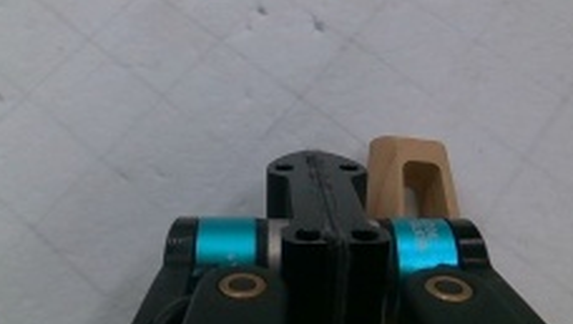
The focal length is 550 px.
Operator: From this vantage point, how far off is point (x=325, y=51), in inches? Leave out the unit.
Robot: 5.1
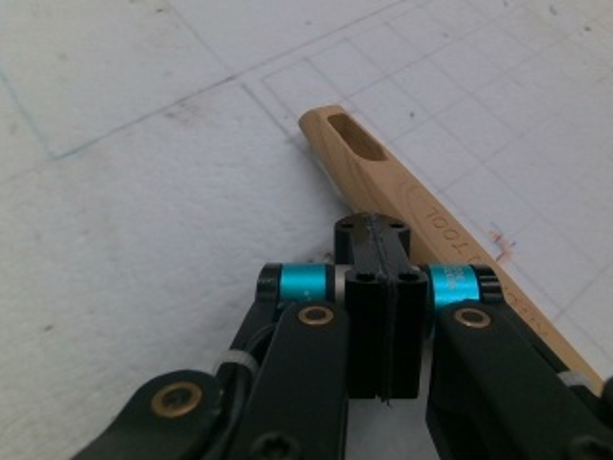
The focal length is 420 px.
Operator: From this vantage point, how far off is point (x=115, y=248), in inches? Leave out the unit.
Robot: 4.5
